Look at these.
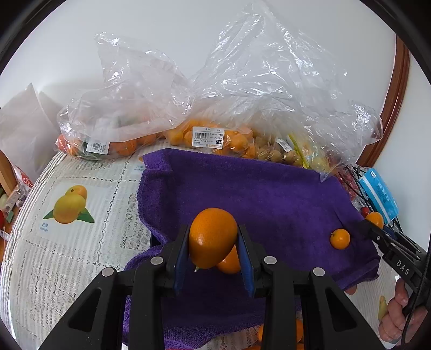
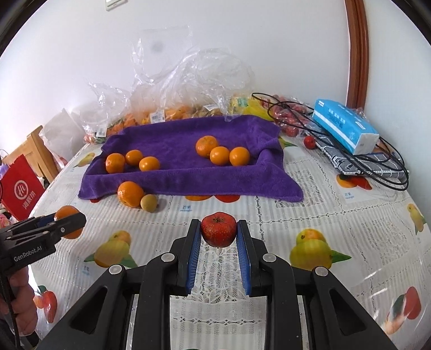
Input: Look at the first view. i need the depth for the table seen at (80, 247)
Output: The camera is 129 mm from the table seen at (80, 247).
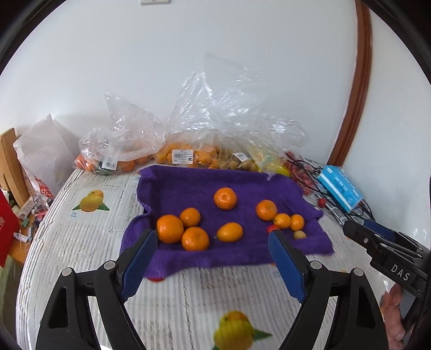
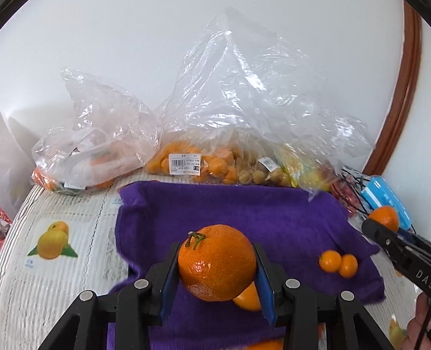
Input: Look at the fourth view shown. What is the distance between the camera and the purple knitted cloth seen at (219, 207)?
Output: Its depth is about 277 mm.
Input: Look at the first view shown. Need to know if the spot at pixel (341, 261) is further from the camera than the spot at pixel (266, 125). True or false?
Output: False.
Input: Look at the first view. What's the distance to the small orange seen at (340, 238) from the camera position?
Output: Estimated at 177 mm.
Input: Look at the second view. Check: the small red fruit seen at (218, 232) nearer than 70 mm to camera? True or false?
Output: False.
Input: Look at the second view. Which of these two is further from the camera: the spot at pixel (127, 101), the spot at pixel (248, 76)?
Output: The farther one is the spot at pixel (127, 101).
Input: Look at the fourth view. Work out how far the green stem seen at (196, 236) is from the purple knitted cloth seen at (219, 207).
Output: About 184 mm.
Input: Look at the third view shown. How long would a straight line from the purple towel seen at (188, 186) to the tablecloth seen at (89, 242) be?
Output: approx 234 mm
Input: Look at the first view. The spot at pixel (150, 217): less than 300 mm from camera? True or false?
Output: True.
